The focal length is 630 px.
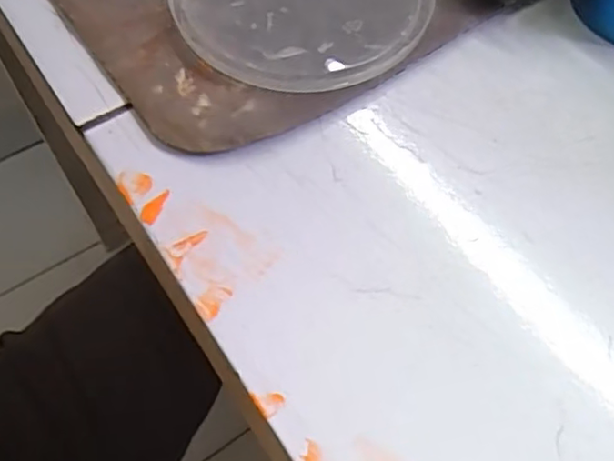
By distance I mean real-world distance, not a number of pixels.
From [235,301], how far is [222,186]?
4.0 cm

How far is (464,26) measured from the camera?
24.6cm

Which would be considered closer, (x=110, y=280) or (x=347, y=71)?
(x=347, y=71)

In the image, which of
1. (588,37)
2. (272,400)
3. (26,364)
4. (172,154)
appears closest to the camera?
(272,400)

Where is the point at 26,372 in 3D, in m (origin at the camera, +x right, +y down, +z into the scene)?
(-0.208, 0.104, 0.483)

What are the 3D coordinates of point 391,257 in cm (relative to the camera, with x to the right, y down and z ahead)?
(2.7, 0.8, 20.3)

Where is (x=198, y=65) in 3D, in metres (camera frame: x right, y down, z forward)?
(-0.041, -0.062, 0.235)

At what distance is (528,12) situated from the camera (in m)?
0.256

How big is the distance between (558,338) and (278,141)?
0.111 m

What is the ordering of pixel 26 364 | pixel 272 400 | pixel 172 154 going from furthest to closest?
pixel 26 364
pixel 172 154
pixel 272 400

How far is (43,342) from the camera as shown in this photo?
494 millimetres

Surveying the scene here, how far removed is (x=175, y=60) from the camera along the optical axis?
0.237m

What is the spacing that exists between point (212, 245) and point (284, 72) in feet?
0.232

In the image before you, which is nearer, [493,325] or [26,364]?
[493,325]

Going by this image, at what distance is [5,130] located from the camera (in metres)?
0.970

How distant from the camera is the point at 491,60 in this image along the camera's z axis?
0.241 meters

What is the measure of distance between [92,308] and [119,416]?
84mm

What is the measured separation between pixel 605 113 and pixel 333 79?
0.103 metres

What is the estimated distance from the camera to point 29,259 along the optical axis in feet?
3.444

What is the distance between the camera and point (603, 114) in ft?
0.757

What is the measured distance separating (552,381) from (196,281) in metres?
0.110

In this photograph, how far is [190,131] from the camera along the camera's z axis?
0.724 feet
